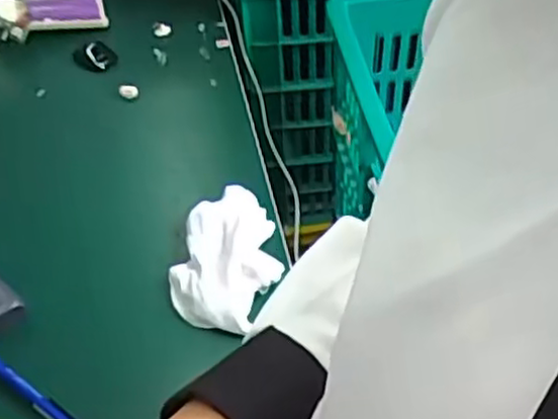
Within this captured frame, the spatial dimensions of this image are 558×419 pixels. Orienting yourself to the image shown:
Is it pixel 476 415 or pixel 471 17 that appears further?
pixel 471 17

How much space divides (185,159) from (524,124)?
54.2 cm

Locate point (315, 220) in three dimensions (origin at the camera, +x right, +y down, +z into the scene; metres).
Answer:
(0.057, 0.018, 1.056)

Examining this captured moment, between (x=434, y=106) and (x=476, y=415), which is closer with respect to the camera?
(x=476, y=415)

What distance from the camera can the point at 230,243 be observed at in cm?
57.1

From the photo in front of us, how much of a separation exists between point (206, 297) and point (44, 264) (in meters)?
0.201

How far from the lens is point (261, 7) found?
799 millimetres

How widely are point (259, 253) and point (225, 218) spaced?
41 millimetres

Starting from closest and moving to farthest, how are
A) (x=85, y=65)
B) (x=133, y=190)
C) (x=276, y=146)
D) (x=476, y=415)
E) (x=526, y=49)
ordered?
(x=476, y=415) < (x=526, y=49) < (x=133, y=190) < (x=85, y=65) < (x=276, y=146)

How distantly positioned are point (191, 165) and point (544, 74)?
0.541 metres

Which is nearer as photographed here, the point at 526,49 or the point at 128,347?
the point at 526,49

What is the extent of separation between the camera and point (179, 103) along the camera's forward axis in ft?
2.437

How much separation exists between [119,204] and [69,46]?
0.634ft

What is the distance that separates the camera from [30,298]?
67.7 centimetres

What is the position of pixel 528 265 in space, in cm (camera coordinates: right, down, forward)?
(6.1, 1.4, 16.9)

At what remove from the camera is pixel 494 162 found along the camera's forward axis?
7.41 inches

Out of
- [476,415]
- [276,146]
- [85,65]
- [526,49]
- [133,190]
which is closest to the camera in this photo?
[476,415]

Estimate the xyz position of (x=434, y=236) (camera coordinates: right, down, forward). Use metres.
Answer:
(0.042, 0.007, 0.189)

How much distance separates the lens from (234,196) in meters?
0.619

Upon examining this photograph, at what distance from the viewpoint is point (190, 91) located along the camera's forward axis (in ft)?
2.454

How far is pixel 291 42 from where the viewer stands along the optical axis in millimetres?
840

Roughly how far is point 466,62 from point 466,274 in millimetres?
59

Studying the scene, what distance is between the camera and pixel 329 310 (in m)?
0.290
